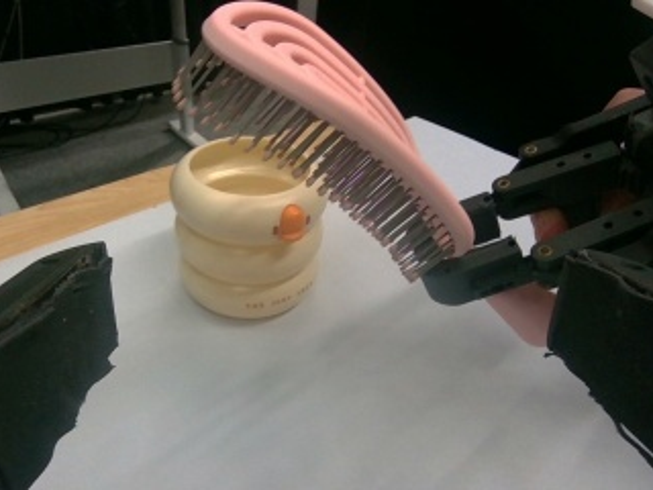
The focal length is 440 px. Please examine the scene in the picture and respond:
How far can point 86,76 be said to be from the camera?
1.48 metres

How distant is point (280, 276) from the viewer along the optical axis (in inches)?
11.38

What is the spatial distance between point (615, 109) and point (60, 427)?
229 millimetres

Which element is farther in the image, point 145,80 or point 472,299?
point 145,80

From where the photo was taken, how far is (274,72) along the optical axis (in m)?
0.10

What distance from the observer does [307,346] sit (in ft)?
0.98

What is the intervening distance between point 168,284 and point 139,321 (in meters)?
0.04

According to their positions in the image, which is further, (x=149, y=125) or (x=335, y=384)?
(x=149, y=125)

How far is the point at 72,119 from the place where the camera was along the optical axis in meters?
1.88

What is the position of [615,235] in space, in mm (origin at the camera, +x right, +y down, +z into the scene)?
(103, -3, 167)

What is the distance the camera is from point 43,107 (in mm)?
1784

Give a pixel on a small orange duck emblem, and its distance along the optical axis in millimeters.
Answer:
[292, 223], 260 millimeters

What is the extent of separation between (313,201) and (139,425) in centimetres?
16.4

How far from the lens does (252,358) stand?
285 mm

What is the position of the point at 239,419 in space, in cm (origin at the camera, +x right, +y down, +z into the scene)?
(-5.0, 10.0, 25.1)

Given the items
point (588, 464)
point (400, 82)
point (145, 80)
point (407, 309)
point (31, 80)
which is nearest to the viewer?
point (588, 464)

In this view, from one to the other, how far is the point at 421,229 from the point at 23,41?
6.263ft

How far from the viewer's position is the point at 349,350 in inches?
11.83
